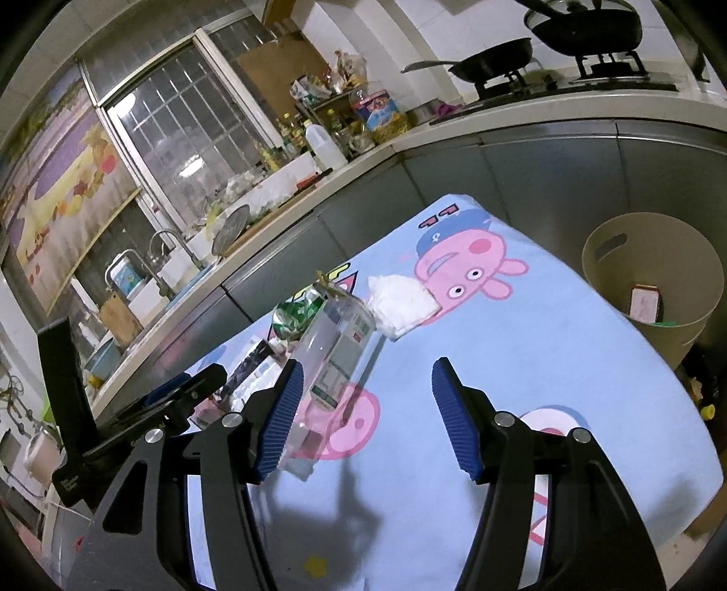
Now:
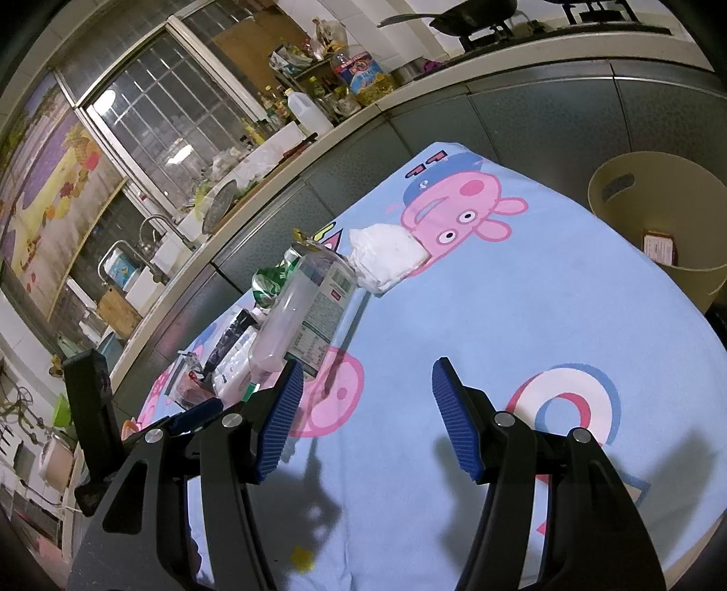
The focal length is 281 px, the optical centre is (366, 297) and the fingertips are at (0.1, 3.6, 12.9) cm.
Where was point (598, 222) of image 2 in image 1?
[587, 287]
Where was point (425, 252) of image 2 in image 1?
[436, 304]
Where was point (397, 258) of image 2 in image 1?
[411, 307]
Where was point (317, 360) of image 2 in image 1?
[338, 393]
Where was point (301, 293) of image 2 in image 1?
[325, 333]
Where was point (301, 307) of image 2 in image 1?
[326, 346]
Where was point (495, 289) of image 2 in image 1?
[495, 342]
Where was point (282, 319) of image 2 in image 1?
[308, 356]
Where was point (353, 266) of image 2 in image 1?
[371, 311]
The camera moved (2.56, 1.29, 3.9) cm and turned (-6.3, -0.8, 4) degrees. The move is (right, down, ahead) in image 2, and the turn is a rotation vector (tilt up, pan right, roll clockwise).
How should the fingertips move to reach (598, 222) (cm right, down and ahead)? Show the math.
Match in image 1: (587, 287)
Lens distortion: too large to triangulate
Depth by eye ≈ 16.2 cm
Right of the camera ≈ 18.8 cm
Down from the camera ≈ -6.0 cm
From the fingertips = (right, down, depth) - fingertips = (18.8, -6.0, 16.2) - (0.1, 3.6, 12.9) = (18.7, -9.6, 3.3) cm
Between the fingers? no
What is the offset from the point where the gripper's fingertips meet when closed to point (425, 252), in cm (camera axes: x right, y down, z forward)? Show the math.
Match in image 1: (436, 304)
Lens distortion: too large to triangulate
Depth by eye ≈ 27.5 cm
Right of the camera ≈ 5.9 cm
Down from the camera ≈ -4.5 cm
From the fingertips = (right, down, depth) - fingertips = (5.9, -4.5, 27.5) - (0.1, 3.6, 12.9) = (5.8, -8.1, 14.6) cm
Between the fingers? no
